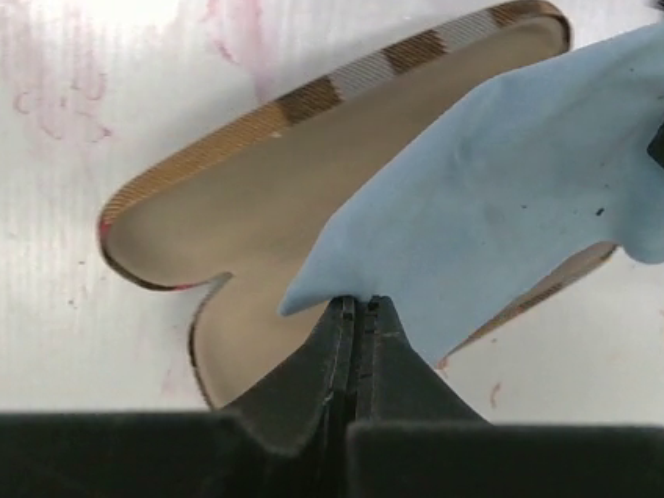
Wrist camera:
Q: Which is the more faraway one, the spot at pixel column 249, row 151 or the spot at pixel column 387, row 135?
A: the spot at pixel column 387, row 135
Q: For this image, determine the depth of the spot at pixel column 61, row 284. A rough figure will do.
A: ~0.22 m
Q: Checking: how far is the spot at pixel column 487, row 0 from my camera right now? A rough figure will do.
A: ~0.22 m
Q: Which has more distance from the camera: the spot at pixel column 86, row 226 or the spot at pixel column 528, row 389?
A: the spot at pixel column 528, row 389
